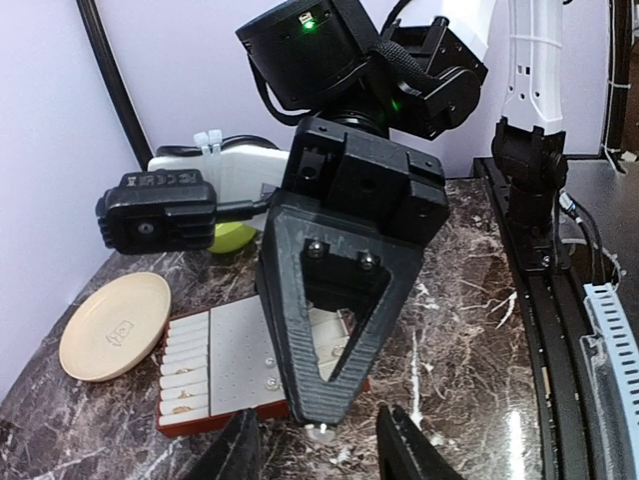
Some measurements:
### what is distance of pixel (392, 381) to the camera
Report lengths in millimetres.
I'd say 295mm.

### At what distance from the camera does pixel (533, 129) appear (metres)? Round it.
About 0.30m.

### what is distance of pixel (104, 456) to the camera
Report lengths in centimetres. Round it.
Around 27cm.

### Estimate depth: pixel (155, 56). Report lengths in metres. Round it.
0.60m, roughly.

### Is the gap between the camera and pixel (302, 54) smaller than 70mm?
nope

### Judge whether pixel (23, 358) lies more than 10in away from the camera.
yep

